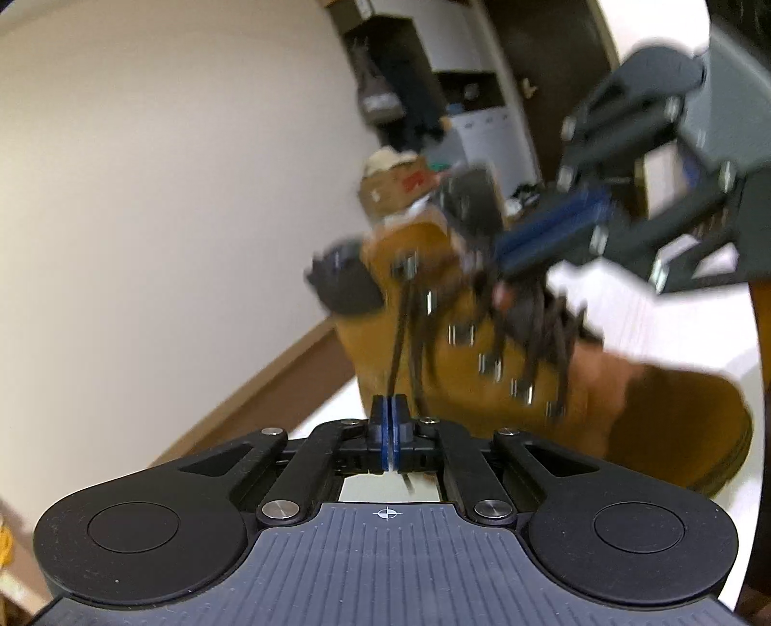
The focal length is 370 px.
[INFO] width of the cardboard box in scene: 0.26 m.
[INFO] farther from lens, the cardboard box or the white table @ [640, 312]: The cardboard box.
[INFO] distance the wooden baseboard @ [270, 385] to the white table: 1.84 m.
